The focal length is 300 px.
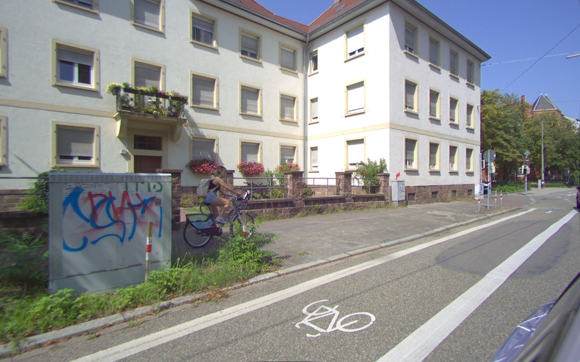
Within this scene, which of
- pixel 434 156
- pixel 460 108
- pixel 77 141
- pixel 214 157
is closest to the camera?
pixel 77 141

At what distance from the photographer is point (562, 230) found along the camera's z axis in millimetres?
8612

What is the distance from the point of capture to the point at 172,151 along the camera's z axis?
14050mm

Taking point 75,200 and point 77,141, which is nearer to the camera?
point 75,200

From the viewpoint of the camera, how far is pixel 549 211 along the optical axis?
14.2m

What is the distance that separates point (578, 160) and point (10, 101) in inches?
2863

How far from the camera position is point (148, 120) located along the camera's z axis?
43.2 feet

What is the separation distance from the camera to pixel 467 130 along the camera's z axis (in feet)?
67.5

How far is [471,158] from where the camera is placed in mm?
21506

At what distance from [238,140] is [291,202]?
671 cm

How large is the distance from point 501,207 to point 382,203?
675 centimetres

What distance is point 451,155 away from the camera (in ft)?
62.9

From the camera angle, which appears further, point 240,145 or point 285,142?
point 285,142

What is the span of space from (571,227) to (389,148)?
731cm

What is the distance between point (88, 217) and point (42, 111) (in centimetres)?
1022

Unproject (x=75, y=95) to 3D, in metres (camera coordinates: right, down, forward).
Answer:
(-8.24, -3.09, 11.70)

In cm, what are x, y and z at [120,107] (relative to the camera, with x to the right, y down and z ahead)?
(-665, -269, 1200)

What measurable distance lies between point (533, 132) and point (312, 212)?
51.4 metres

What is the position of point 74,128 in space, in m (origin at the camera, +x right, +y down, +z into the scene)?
(-8.35, -1.88, 11.81)

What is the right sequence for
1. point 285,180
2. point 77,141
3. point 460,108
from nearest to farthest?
point 285,180
point 77,141
point 460,108

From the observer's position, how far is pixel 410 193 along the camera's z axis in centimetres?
1598

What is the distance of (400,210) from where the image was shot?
43.5 ft
